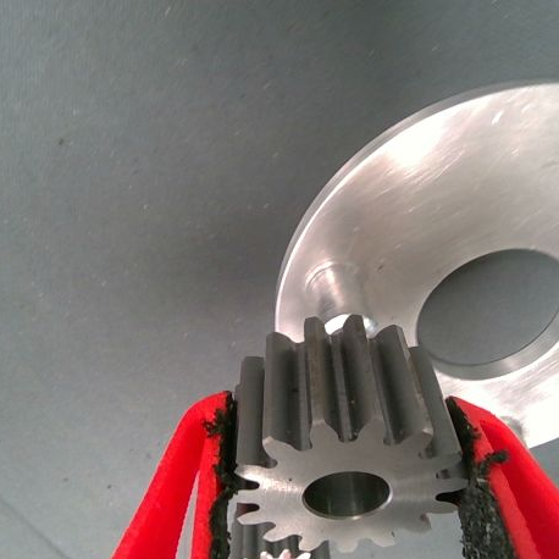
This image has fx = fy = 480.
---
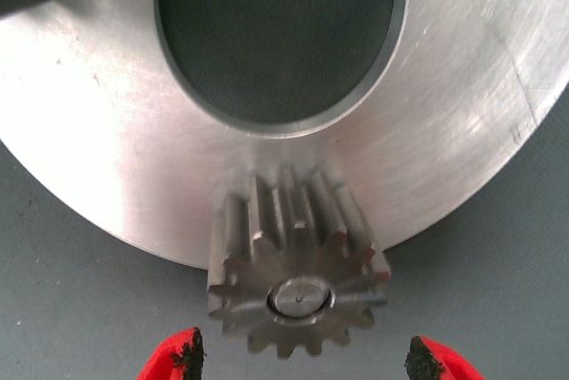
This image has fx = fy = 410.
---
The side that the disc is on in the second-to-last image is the right.
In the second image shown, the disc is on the left.
